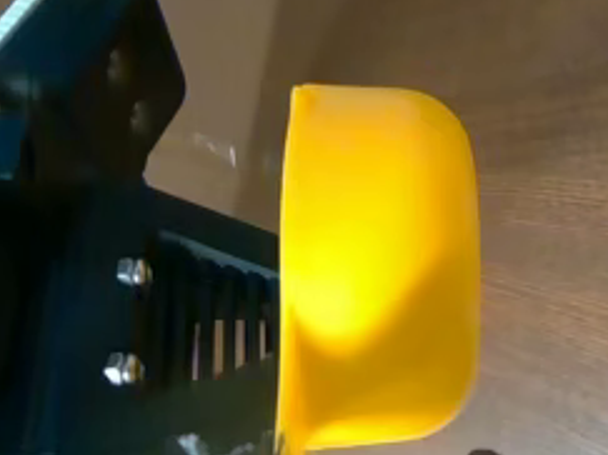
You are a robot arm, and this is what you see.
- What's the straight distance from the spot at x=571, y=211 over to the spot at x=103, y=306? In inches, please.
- 9.5 in.
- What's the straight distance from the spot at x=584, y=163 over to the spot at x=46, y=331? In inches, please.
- 10.0 in.
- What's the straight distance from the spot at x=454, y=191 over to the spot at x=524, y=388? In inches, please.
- 10.0 in.
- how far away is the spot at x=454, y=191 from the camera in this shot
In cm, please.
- 12.5 cm.
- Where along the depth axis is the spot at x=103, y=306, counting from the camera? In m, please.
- 0.158 m.
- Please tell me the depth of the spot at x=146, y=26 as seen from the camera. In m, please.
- 0.213 m.
